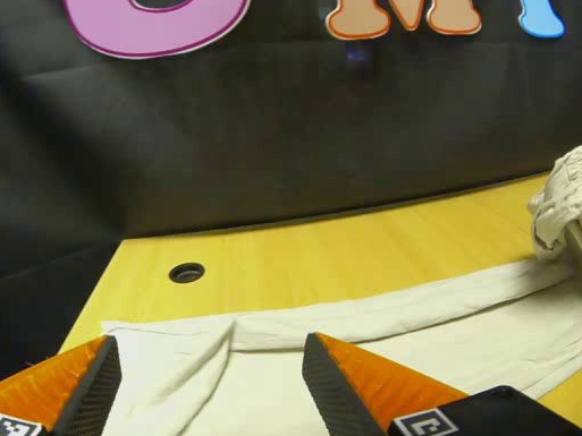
Estimate depth: the point at (187,33). Answer in a sentence. -> I'd estimate 409 mm.
I'd like the distance from the camera to the point at (438,410). Tell me briefly. -> Roughly 82 mm from the viewpoint.
Pick the farther one: the point at (347,133) or the point at (125,22). Answer in a sentence. -> The farther one is the point at (347,133).
